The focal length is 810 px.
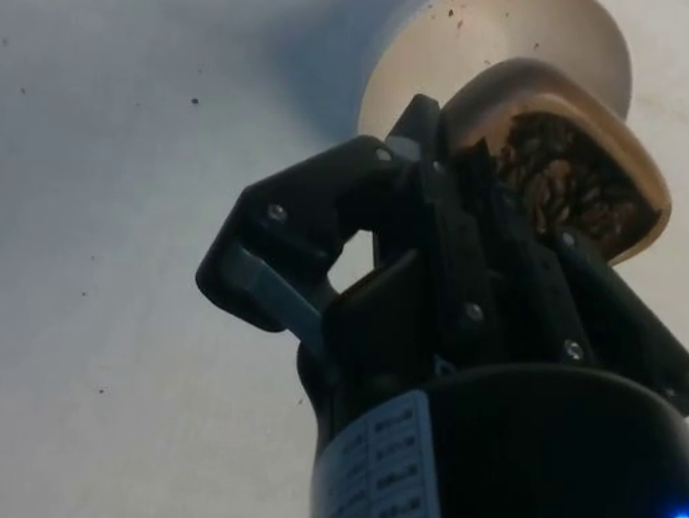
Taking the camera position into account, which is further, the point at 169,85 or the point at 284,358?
the point at 284,358

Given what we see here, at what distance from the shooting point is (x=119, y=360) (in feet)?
1.478

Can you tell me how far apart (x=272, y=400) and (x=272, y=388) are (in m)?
0.010

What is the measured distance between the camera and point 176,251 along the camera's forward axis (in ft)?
1.361

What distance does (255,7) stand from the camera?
35.0 cm

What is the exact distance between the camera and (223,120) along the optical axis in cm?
37.7

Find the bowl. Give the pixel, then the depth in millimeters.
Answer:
(496,34), 374 millimeters

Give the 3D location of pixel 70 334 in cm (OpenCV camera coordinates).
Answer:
(-14.6, 4.0, 43.5)

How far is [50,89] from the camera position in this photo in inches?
14.02

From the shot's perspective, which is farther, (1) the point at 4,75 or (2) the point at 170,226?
(2) the point at 170,226

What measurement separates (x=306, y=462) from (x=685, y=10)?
33.6cm

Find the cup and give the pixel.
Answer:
[565, 175]

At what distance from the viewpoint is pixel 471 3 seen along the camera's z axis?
363 millimetres

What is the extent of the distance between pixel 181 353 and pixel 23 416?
0.098 m

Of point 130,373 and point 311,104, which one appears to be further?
point 130,373

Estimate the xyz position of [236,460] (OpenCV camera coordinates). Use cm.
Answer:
(-6.8, 12.7, 51.2)

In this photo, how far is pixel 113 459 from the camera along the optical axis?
49.3 centimetres

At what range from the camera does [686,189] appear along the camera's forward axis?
444 millimetres

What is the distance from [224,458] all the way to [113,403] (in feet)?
0.271
